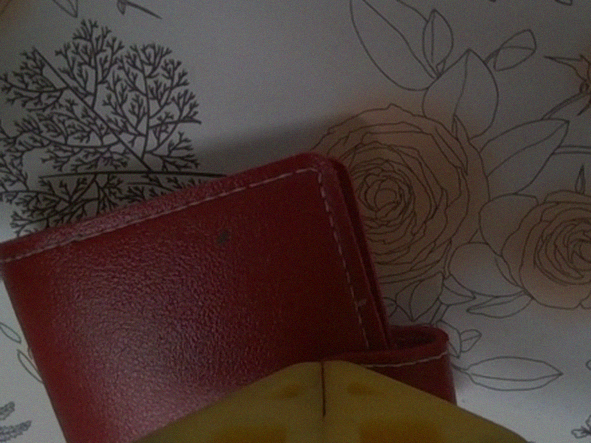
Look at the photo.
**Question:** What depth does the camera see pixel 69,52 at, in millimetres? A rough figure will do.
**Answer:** approximately 114 mm

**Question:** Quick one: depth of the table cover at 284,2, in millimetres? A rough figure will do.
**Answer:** approximately 107 mm

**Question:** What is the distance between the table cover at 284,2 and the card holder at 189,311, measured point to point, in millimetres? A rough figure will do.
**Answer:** approximately 66 mm

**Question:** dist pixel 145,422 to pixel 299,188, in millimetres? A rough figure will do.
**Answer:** approximately 59 mm

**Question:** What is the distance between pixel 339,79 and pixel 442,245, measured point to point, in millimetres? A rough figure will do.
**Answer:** approximately 42 mm

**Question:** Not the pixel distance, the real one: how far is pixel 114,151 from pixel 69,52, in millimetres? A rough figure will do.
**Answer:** approximately 24 mm

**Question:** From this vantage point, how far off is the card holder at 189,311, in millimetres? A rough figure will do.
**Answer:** approximately 105 mm

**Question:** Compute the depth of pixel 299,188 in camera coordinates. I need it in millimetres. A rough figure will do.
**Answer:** approximately 98 mm

